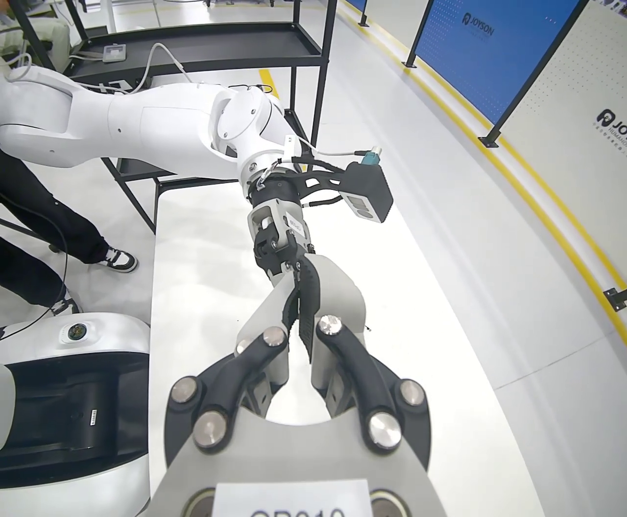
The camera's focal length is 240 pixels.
The spot at (345,234) and the spot at (125,133): which one is nearer to the camera?
The spot at (125,133)
Quick check: how far is the black metal rack at (195,50) from the spot at (79,469)?
Around 115.0 centimetres
From this vantage point, how far off is the spot at (266,376)?
Around 7.8 centimetres
